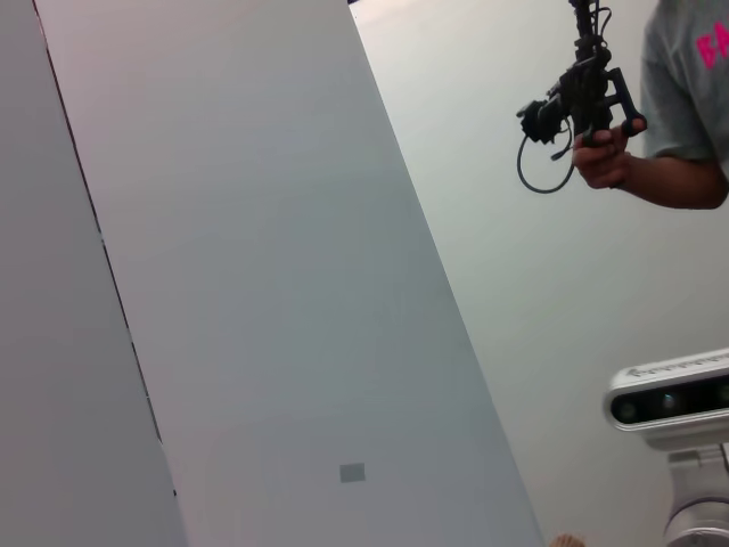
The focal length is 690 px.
Operator: The spot at pixel x=664, y=80: less than 200 cm from camera? True or false?
Robot: True.
Operator: Is it the spot at pixel x=485, y=218 or the spot at pixel x=232, y=434 that's closer to the camera?
Robot: spot at pixel x=232, y=434
Operator: does the spot at pixel x=449, y=111 sit closer to the lens than the spot at pixel x=697, y=343 does
True or false?
Robot: False.
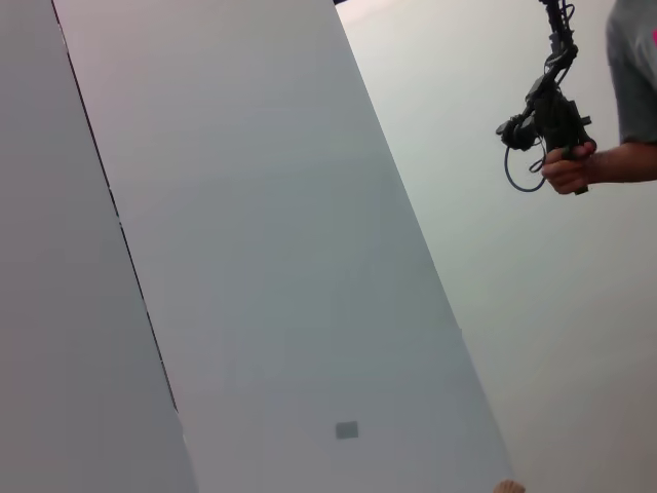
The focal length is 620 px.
Operator: The spot at pixel x=128, y=330: less than 100 cm from camera? True or false?
Robot: True.
Operator: Is it the spot at pixel x=581, y=234 or the spot at pixel x=333, y=434 that's closer to the camera?
Robot: spot at pixel x=333, y=434
Operator: does the spot at pixel x=200, y=111 sit closer to the lens than the spot at pixel x=78, y=275 does
True or false?
Robot: False.
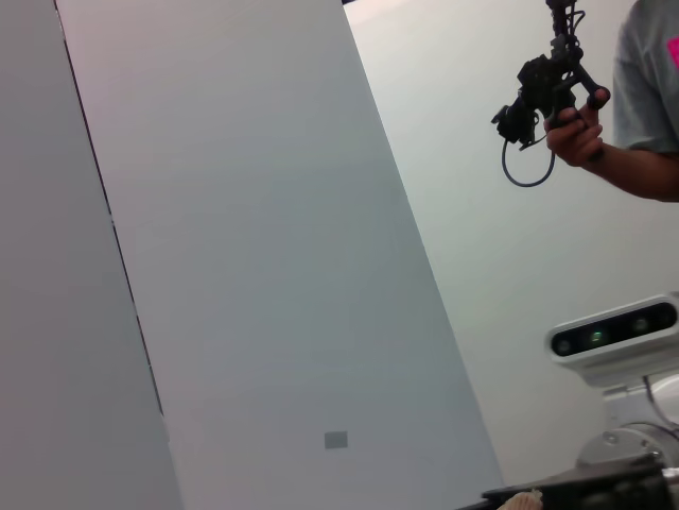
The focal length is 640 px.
Operator: The spot at pixel x=361, y=135: less than 50 cm from camera? True or false?
Robot: False.
Operator: Is it the spot at pixel x=507, y=17 or the spot at pixel x=440, y=434 that's closer to the camera?
Robot: spot at pixel x=440, y=434
